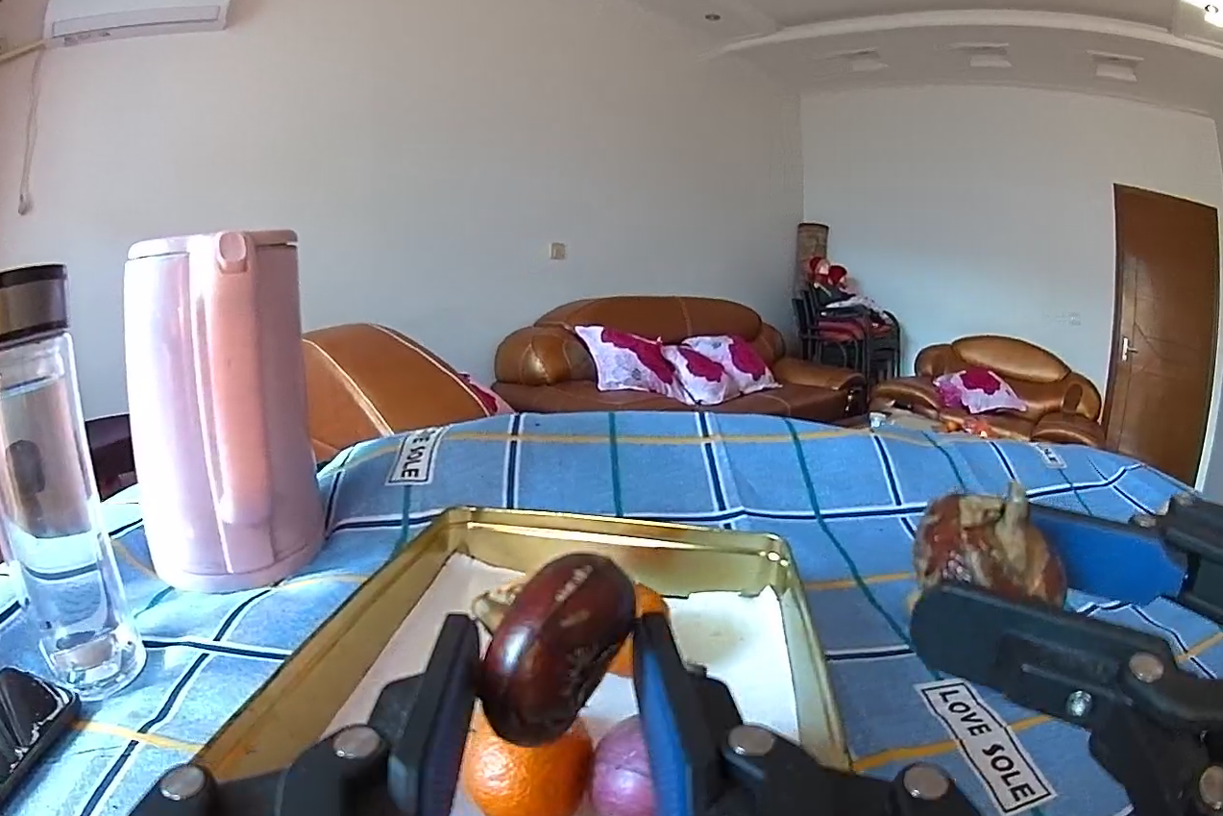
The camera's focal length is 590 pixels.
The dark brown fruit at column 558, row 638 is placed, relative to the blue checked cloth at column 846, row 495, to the left in this shot.
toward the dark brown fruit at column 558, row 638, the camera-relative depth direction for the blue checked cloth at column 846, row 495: closer
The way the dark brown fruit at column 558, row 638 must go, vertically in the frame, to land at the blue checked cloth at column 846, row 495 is up.
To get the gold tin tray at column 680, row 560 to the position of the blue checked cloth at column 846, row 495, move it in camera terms 161 millimetres right, 34 millimetres up and 103 millimetres forward.
